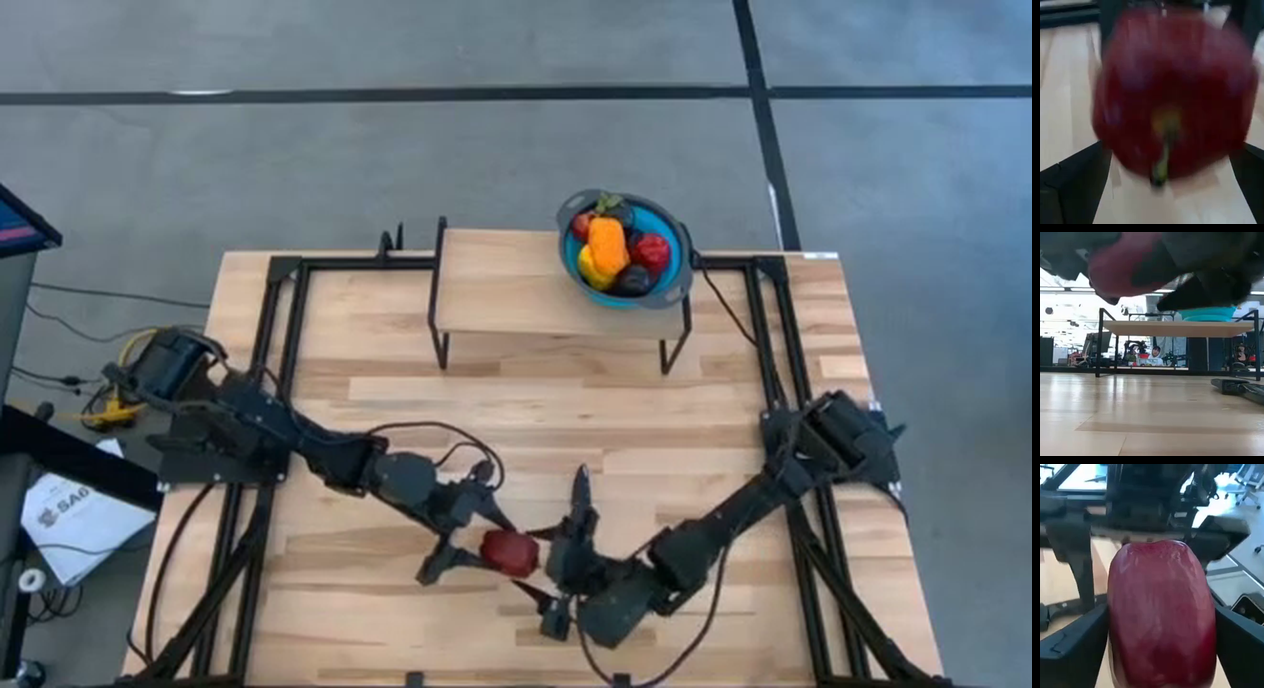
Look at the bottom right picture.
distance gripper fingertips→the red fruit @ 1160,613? 2.8 centimetres.
